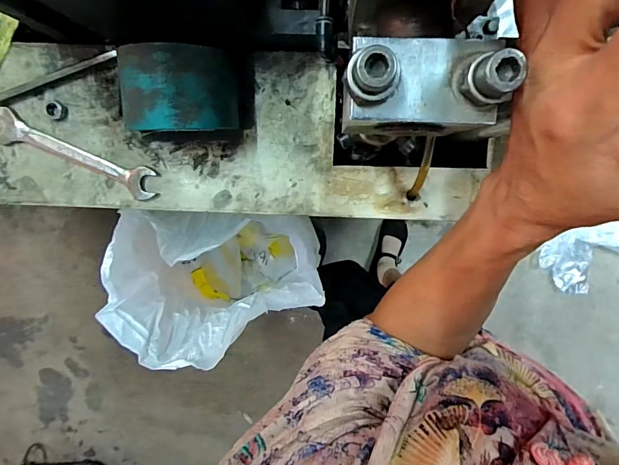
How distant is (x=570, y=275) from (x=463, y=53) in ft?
4.791

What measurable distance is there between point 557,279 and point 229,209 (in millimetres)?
1344

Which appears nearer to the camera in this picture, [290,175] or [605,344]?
[290,175]

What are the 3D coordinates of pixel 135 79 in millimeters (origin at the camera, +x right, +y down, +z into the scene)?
(-139, -122, 316)

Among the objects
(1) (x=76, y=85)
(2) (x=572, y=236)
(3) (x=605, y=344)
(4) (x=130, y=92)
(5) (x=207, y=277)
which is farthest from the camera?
(3) (x=605, y=344)

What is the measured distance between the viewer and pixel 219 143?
406 millimetres

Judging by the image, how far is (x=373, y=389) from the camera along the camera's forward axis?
0.929ft

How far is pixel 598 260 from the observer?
1358 millimetres

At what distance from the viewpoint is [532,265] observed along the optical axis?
1.368 m

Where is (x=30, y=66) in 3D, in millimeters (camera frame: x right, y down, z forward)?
(-277, -165, 393)

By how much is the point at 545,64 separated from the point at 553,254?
138.4cm

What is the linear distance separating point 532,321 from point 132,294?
135.0cm

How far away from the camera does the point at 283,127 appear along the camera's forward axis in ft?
1.331

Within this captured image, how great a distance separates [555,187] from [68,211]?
1.440 meters

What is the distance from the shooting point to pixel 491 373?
0.950 feet

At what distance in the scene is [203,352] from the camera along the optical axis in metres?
0.651

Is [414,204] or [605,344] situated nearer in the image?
[414,204]

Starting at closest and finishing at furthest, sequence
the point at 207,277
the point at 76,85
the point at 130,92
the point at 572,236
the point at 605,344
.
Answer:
the point at 130,92
the point at 76,85
the point at 207,277
the point at 572,236
the point at 605,344

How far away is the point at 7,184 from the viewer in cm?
41.7

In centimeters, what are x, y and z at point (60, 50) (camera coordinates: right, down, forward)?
(-24.1, -17.7, 38.4)

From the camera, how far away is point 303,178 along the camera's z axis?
40.9cm

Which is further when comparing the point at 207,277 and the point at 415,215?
the point at 207,277

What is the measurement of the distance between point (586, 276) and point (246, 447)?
59.50 inches
